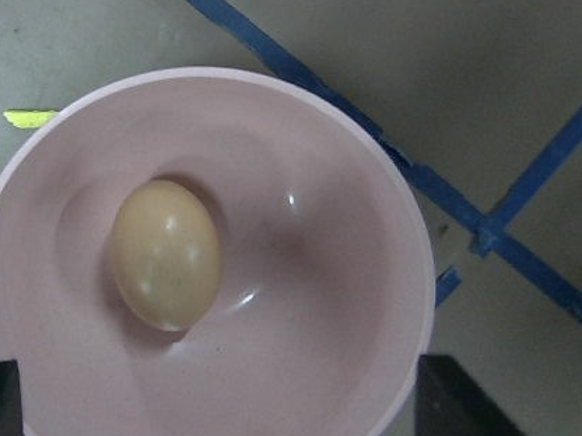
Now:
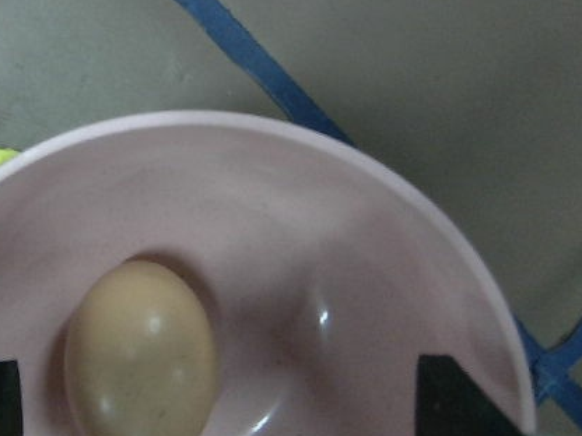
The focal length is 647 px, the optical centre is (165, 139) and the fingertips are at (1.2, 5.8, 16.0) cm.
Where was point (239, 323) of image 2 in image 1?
[237, 218]
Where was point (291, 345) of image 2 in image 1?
[276, 231]
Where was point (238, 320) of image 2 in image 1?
[236, 217]
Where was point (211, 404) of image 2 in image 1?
[221, 278]
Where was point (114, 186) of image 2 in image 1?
[130, 128]
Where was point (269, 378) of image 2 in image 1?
[262, 256]
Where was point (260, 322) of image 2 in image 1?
[253, 216]
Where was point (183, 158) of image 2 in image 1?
[175, 101]
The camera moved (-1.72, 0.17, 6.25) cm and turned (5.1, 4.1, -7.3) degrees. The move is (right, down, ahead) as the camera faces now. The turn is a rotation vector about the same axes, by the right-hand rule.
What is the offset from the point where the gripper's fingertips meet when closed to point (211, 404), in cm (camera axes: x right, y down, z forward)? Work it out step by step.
Same point in image 1: (221, 278)
Lens distortion: small
Corrected for the turn = (221, 278) rotated by (-5.1, -4.1, 7.3) degrees = (153, 342)
Shift in y = 342 - 404 = -62 px
Pixels from centre = 342 - 139 = 203 px
Depth = (focal length * move down - pixels from centre * move ahead) / shift = (647 * 0.17 - 203 * 6.25) / (-62) = (109.99 - 1268.75) / (-62) = -1158.76 / (-62) = 18.7 cm
Right of the camera = (x - centre x) * depth / focal length = (211 - 165) * 18.7 / 647 = 1.3 cm
Down from the camera = (y - centre y) * depth / focal length = (404 - 139) * 18.7 / 647 = 7.7 cm
Offset = (right, down, depth) - fingertips = (1.3, 7.7, 18.7) - (1.2, 5.8, 16.0) = (0.1, 1.9, 2.7) cm
Between the fingers? no
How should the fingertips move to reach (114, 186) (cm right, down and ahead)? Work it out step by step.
Same point in image 1: (130, 128)
Lens distortion: small
Corrected for the turn = (130, 128) rotated by (-5.1, -4.1, 7.3) degrees = (81, 178)
Shift in x = 81 - 114 = -33 px
Pixels from centre = 81 - 165 = -84 px
Depth = (focal length * move right - pixels from centre * move ahead) / shift = (647 * (-1.72) - (-84) * 6.25) / (-33) = (-1112.84 - (-525)) / (-33) = -587.84 / (-33) = 17.8 cm
Right of the camera = (x - centre x) * depth / focal length = (114 - 165) * 17.8 / 647 = -1.4 cm
Down from the camera = (y - centre y) * depth / focal length = (186 - 139) * 17.8 / 647 = 1.3 cm
Offset = (right, down, depth) - fingertips = (-1.4, 1.3, 17.8) - (1.2, 5.8, 16.0) = (-2.6, -4.5, 1.8) cm
Between the fingers? no
